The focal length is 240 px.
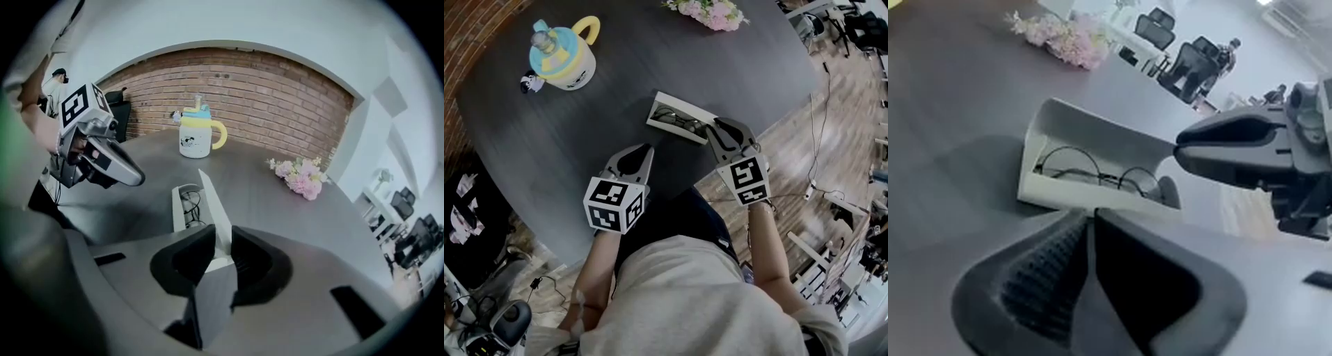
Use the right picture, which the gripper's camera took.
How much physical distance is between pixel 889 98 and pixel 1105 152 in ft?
0.657

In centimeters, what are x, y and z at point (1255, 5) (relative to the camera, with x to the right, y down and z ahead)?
(306.8, -316.0, 354.1)

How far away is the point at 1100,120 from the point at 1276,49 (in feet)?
18.299

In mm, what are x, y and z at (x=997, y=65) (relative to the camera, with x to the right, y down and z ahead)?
(-149, -141, 265)

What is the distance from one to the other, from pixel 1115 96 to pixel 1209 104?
505.5 centimetres

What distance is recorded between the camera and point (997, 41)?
1.009ft

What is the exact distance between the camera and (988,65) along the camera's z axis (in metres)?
0.252

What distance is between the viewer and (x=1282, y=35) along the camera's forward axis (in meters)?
3.721

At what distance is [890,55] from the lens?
0.157 meters

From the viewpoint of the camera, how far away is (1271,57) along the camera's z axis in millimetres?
3992

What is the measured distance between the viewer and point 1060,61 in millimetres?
397

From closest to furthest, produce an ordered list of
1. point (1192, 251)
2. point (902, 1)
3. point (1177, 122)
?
point (1192, 251)
point (902, 1)
point (1177, 122)

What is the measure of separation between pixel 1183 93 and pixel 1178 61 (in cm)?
39.3

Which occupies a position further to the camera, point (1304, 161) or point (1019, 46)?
point (1019, 46)

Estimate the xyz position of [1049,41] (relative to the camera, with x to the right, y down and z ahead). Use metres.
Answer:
(-0.112, -0.246, 0.377)

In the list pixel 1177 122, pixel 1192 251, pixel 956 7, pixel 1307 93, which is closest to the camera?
pixel 1192 251

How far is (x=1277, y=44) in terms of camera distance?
3.841 m

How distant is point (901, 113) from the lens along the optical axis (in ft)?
0.462

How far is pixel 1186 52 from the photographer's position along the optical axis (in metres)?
2.478

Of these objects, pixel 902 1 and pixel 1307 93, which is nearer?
pixel 1307 93

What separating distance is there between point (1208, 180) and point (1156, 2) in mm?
3553

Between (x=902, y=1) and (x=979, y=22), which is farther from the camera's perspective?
(x=979, y=22)

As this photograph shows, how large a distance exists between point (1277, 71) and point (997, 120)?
5.660 metres
